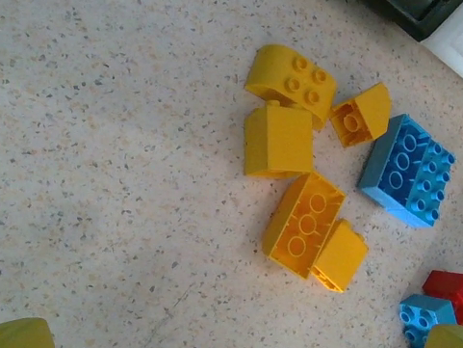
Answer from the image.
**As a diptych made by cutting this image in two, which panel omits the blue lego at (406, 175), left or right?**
Left

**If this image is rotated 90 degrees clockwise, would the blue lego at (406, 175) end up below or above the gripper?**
Below

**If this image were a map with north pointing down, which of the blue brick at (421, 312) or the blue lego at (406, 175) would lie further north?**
The blue brick

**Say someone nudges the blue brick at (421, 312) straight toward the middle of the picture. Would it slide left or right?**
Left

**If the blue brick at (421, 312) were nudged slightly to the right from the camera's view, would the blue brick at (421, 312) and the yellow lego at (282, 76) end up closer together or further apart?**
Further apart

